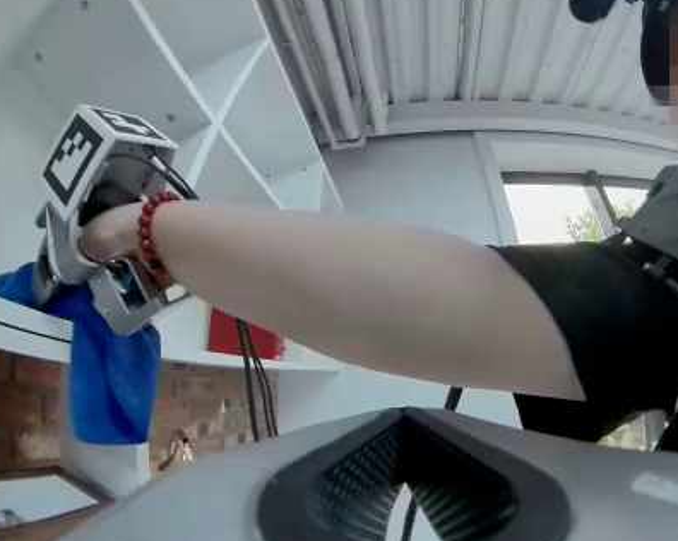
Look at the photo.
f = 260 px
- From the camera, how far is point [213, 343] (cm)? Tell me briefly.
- Roughly 58 centimetres from the viewpoint.
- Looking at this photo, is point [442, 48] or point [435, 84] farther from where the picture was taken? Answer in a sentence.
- It would be point [435, 84].
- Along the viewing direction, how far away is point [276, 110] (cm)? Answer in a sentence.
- It's roughly 66 centimetres from the lens.
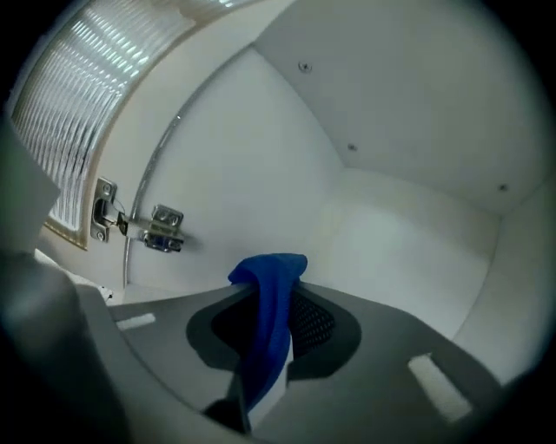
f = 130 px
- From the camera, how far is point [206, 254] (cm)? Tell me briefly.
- Roughly 14 centimetres from the viewpoint.
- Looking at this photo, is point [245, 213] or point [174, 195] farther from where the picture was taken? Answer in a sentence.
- It would be point [245, 213].
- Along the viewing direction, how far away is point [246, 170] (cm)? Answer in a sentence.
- It's roughly 13 centimetres from the lens.
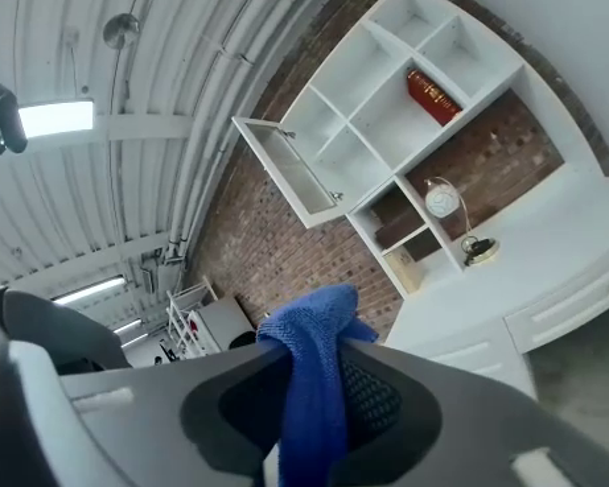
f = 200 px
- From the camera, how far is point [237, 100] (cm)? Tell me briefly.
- Roughly 138 centimetres from the viewpoint.
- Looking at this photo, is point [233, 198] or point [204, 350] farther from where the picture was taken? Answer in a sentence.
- It would be point [204, 350].
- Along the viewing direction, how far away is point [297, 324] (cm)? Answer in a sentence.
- It's roughly 10 centimetres from the lens.
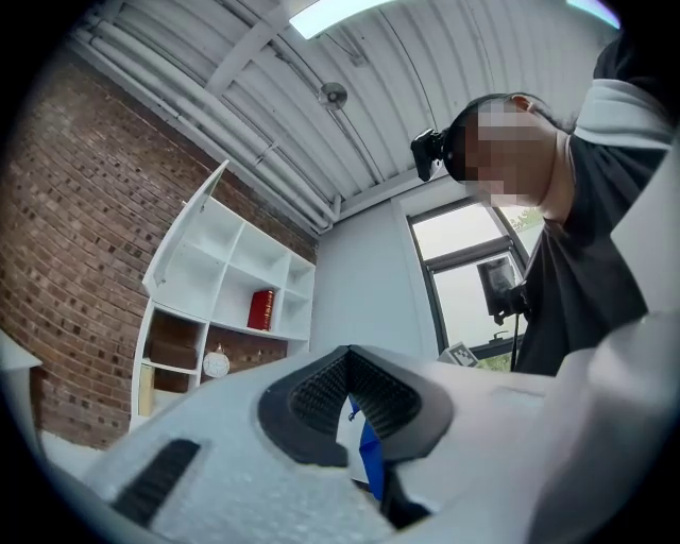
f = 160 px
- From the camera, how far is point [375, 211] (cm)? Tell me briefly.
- Roughly 181 centimetres from the viewpoint.
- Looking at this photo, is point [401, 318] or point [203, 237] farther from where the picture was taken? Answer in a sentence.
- It would be point [401, 318].
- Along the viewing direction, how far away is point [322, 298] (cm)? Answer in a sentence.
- It's roughly 168 centimetres from the lens.
